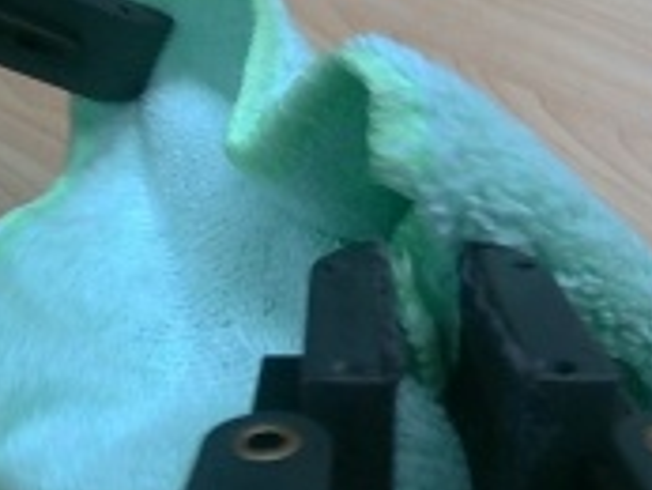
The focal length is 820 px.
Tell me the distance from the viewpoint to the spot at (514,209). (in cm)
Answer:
About 10.8cm.
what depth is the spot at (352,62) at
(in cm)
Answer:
About 12.0cm.
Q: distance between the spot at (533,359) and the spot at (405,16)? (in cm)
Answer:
About 25.6cm.
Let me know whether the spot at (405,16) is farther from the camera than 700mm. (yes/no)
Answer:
No.
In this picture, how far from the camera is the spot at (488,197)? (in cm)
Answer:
About 10.8cm.
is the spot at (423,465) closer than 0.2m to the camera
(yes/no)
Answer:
Yes.
